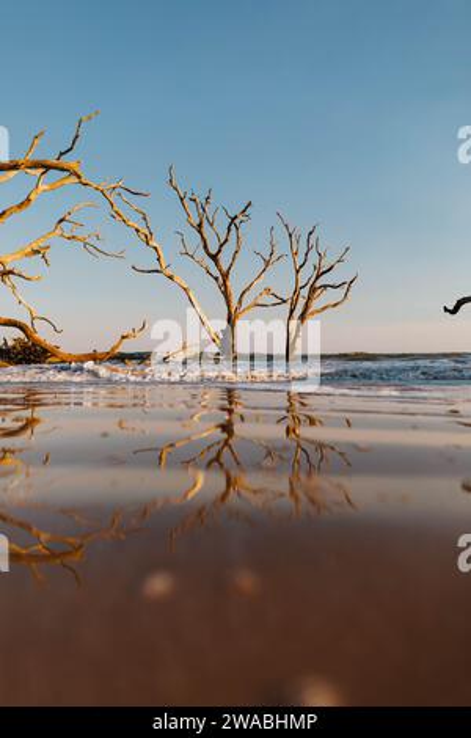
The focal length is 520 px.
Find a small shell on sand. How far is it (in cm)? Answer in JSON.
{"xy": [313, 693], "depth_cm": 28.4}
